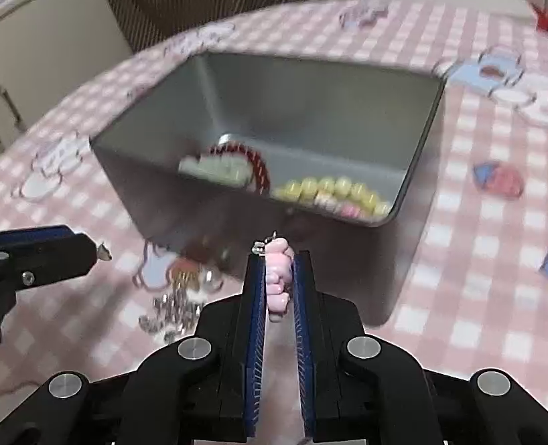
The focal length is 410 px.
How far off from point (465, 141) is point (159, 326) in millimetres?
204

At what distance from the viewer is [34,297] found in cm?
21.2

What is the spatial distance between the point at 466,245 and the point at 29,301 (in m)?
0.24

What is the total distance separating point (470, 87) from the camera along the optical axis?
27.0 centimetres

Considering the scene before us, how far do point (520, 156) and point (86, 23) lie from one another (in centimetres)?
100.3

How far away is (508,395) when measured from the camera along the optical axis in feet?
0.20

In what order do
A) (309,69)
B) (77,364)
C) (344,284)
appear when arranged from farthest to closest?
1. (309,69)
2. (77,364)
3. (344,284)

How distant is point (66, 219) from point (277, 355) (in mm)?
170

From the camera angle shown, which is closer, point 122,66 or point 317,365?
point 317,365

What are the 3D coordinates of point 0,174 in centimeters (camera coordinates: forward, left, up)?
(30.7, 24.2, 3.5)

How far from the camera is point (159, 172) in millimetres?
161

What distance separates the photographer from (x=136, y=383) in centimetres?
6.8

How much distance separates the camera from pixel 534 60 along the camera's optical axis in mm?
281

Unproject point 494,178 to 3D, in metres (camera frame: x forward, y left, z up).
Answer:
(0.210, -0.125, 0.022)

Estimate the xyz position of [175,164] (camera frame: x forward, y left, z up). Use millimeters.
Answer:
(242, 59, 34)

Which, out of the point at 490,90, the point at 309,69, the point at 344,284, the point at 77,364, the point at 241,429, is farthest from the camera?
the point at 490,90

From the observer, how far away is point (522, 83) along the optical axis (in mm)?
264

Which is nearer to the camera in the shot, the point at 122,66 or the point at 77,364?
the point at 77,364

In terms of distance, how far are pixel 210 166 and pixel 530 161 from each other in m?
0.19

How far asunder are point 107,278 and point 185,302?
52 mm

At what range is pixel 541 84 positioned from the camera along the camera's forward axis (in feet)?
0.84

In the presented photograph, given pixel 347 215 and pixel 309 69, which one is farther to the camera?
pixel 309 69

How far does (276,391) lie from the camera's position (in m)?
0.16
